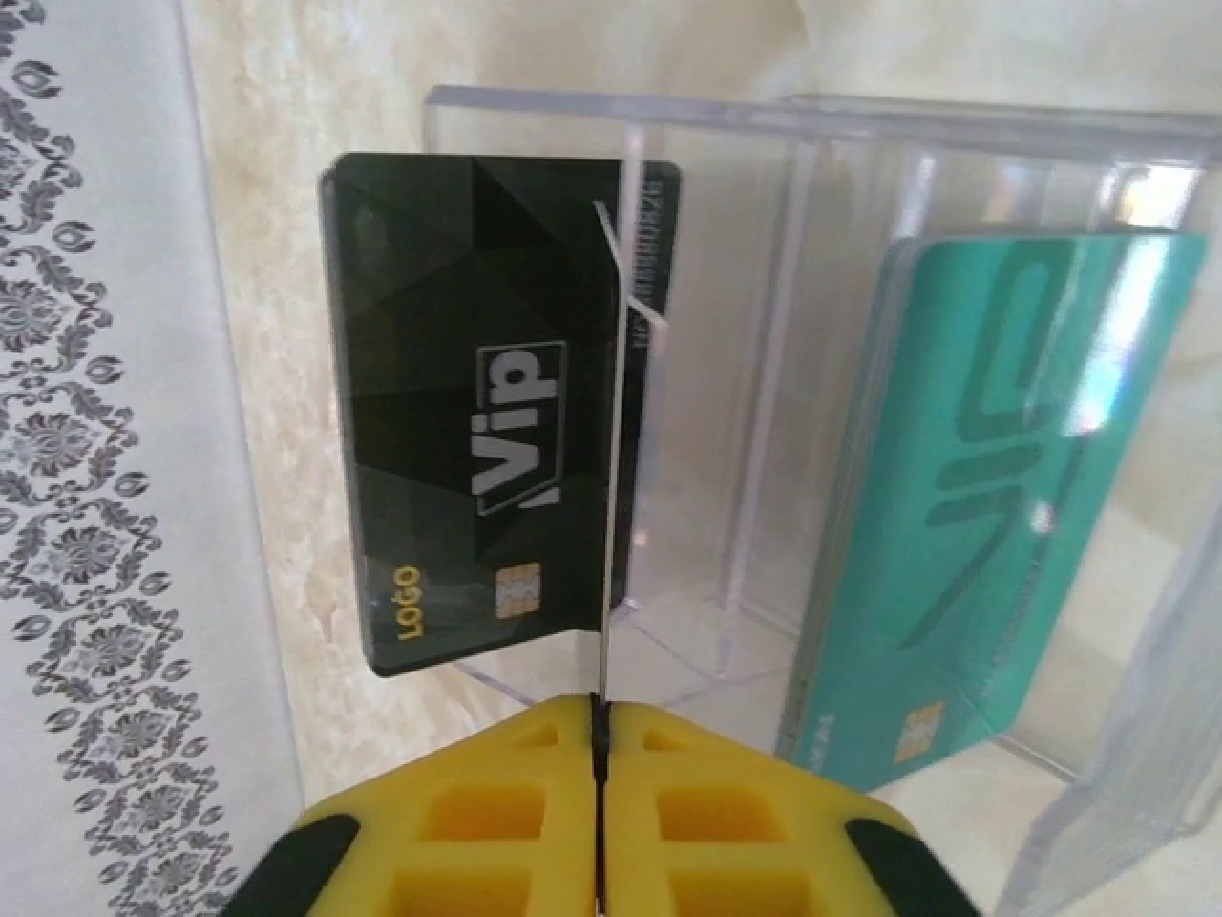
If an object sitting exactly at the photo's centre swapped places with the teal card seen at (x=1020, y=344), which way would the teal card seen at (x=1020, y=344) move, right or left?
left
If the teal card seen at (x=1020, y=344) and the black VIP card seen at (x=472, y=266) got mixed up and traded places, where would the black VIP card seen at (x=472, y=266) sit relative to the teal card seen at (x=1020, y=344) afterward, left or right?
right
